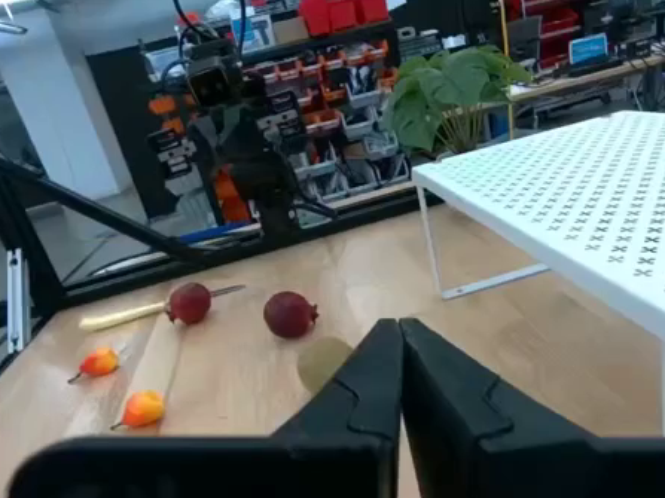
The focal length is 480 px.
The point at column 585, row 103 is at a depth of 3889mm.
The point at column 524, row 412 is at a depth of 62mm.
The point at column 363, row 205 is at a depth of 799mm.
